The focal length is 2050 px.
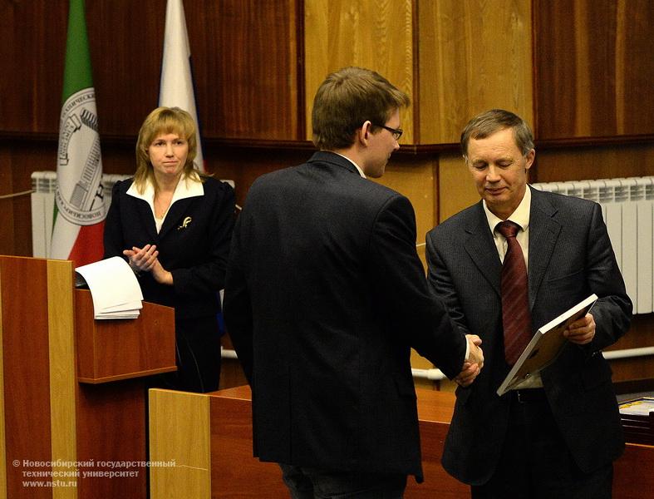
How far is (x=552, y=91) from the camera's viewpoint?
9679 mm

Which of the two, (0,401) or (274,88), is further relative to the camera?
(274,88)

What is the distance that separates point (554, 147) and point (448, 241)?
15.6 ft

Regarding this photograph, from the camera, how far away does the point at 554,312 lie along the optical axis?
493cm

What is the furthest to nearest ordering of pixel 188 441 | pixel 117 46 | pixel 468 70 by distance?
1. pixel 117 46
2. pixel 468 70
3. pixel 188 441

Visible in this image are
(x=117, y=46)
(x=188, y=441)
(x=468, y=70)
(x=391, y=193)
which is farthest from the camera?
(x=117, y=46)

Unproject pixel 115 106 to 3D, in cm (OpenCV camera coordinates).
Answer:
(-113, -76, 1101)

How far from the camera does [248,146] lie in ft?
33.2

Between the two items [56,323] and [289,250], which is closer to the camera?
[289,250]

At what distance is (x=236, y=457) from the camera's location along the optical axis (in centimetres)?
712

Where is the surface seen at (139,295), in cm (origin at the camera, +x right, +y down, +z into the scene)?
(-68, 17, 742)

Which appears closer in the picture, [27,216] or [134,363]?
[134,363]

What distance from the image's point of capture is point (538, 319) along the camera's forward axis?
4916mm

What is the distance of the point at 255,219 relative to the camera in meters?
4.72

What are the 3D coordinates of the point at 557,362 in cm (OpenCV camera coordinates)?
(55, 27, 492)

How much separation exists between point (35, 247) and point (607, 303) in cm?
675

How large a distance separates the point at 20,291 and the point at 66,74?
278 cm

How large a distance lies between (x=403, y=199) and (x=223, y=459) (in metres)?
2.87

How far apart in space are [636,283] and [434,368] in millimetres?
1225

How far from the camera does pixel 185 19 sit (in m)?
10.5

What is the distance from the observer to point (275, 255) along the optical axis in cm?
462

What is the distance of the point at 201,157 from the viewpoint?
9.67 metres

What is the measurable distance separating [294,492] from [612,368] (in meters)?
5.50
